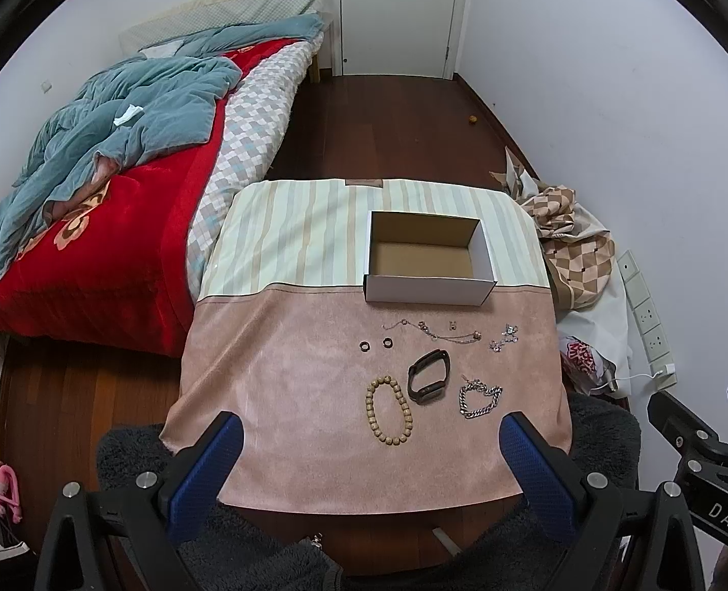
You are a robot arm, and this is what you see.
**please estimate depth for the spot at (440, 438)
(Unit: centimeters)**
approx. 36 cm

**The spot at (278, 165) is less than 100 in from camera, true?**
yep

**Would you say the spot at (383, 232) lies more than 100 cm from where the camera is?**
nope

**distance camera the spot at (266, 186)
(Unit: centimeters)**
approx. 59 cm

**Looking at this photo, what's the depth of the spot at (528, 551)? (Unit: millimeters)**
approx. 234 mm

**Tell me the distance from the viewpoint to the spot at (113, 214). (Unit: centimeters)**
approx. 50 cm

